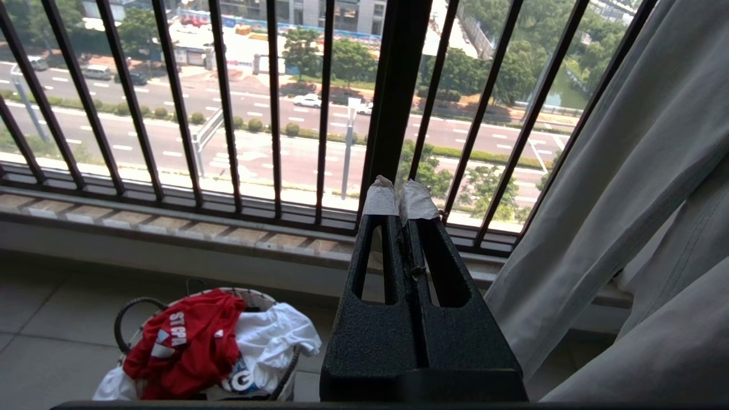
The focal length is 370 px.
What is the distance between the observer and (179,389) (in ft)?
2.12

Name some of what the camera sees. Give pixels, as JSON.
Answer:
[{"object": "laundry basket", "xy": [128, 316]}, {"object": "red garment", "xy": [185, 342]}, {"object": "white T-shirt", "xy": [273, 336]}]

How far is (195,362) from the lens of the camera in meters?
0.65

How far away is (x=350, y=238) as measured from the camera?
49.66 inches
